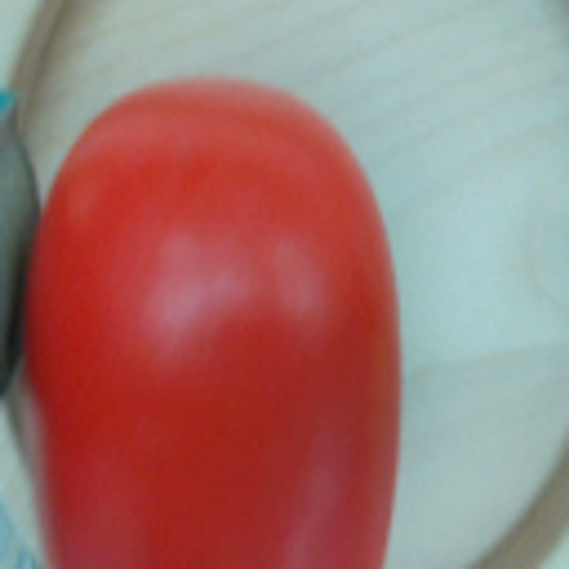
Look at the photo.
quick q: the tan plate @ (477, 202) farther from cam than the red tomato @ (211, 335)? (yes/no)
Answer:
Yes
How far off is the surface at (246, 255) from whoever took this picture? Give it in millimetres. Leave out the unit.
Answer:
65
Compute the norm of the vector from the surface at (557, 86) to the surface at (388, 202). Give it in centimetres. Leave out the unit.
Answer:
3.1
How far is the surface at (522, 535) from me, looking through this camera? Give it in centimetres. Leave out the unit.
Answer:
11.1
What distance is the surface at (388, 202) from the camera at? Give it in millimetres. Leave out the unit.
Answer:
99
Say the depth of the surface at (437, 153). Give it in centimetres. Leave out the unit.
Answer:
9.6
